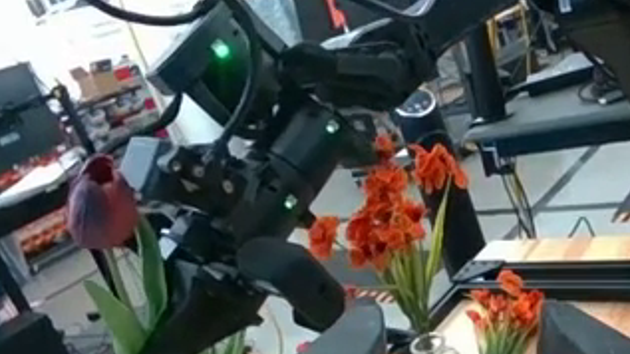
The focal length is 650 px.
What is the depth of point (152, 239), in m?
0.369
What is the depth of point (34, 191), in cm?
288.6
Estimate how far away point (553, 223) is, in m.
3.117
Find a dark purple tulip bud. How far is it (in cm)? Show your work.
Pixel: (102, 195)
Edge pixels: (103, 156), (103, 249)
Apparent span = 249 - 156 = 93 px
Physical span ≈ 4.9 cm
Distance = focal length · physical span / apparent span = 650 · 4.9 / 93 = 34.2 cm
